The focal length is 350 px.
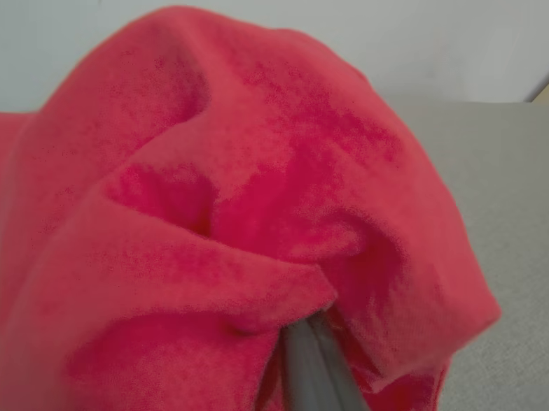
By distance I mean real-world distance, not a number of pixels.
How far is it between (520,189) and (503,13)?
1.968 ft

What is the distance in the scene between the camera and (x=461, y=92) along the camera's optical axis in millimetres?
889

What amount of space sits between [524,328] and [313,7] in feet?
1.706

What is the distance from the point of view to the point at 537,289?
0.267 m

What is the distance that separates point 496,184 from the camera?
13.08 inches

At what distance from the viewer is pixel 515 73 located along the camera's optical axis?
0.915 metres

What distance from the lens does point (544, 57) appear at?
904 mm

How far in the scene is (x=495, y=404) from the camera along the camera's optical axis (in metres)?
0.208

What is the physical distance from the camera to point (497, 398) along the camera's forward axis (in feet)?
0.691

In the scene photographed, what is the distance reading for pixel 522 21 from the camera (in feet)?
2.488

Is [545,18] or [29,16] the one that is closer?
[29,16]

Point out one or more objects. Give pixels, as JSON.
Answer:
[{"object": "clothing", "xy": [226, 217]}]

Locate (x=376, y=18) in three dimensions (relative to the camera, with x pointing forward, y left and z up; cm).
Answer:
(61.3, -18.5, 34.1)

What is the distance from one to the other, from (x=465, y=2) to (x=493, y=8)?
88mm

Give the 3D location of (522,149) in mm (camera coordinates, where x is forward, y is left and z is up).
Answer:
(389, -277, 63)

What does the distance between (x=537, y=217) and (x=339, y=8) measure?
1.454ft

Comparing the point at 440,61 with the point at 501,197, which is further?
the point at 440,61

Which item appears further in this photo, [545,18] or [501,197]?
[545,18]
